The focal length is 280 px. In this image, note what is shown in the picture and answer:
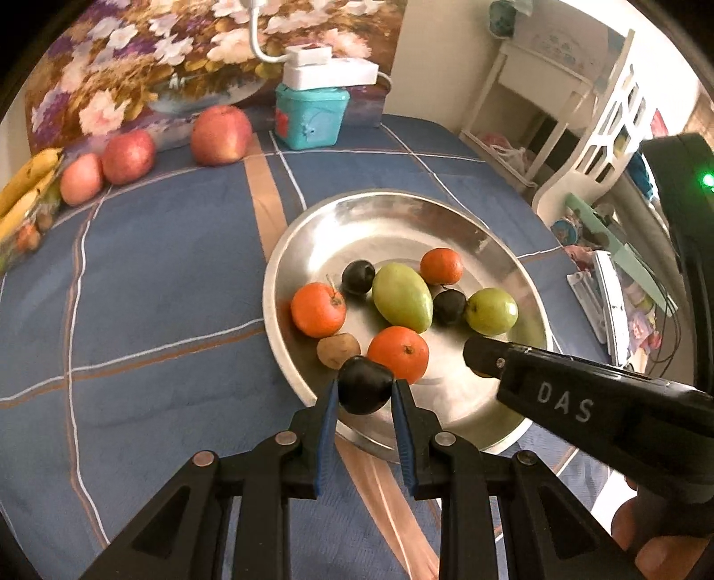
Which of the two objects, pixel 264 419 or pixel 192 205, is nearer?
pixel 264 419

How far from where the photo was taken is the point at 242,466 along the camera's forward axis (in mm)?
66

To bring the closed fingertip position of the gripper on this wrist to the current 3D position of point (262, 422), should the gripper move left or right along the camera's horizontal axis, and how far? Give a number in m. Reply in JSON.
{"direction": "left", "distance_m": 0.060}

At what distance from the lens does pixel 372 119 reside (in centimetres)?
38.0

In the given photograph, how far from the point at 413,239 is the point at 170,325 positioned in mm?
227

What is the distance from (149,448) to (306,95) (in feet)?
1.21

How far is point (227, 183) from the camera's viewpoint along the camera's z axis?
24.1cm

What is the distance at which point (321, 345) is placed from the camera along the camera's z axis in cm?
17.0

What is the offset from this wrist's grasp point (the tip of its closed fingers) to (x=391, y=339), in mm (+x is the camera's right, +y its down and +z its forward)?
(19, -19, 36)

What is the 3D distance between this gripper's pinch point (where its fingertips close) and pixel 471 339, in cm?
6.9

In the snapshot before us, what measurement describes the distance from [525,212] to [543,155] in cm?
16.2

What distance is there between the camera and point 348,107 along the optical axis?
1.133 ft

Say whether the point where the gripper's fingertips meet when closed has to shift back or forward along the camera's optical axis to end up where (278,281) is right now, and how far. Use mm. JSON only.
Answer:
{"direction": "forward", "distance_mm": 40}

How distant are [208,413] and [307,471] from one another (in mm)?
115

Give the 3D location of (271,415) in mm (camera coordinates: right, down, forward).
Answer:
(-56, 63, 155)

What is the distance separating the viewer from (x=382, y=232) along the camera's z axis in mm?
251

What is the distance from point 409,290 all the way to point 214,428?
0.511ft

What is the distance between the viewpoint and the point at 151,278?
17.6cm

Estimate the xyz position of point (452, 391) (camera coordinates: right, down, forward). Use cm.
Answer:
(6.8, 5.8, 19.0)

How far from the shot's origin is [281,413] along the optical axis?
6.18 inches

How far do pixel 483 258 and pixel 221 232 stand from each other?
9.84 inches

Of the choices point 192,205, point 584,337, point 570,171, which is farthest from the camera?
point 570,171

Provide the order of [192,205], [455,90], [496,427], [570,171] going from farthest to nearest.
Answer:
[455,90] > [570,171] > [192,205] > [496,427]

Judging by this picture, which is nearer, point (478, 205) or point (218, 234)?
point (218, 234)

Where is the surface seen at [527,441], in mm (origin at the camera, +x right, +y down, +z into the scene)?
(138, 107, 179)

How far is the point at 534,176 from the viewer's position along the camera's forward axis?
42.3 centimetres

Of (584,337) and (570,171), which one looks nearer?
(584,337)
